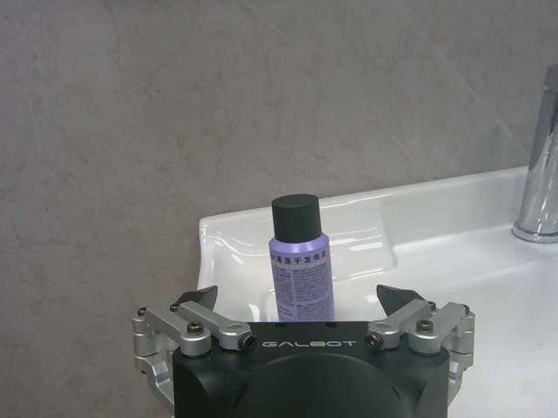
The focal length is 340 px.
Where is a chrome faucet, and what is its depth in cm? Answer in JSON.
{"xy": [535, 225], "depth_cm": 38.1}
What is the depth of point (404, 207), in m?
0.395
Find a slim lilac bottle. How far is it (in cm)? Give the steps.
Location: (299, 247)
Opposite edges: (271, 260), (329, 256)
Size in pixels = √((329 - 271)² + (260 - 256)²) = 58 px
Real size ≈ 4.0 cm
Distance from the camera = focal length × real size / size in pixels = 340 × 4.0 / 58 = 23.4 cm
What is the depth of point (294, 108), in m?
0.370
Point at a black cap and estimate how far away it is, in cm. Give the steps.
Location: (297, 224)
Opposite edges: (274, 220), (319, 216)
Size in pixels = √((319 - 274)² + (220 - 216)²) = 45 px
Real size ≈ 3.0 cm
Distance from the camera = focal length × real size / size in pixels = 340 × 3.0 / 45 = 22.7 cm
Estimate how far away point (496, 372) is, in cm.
26.7
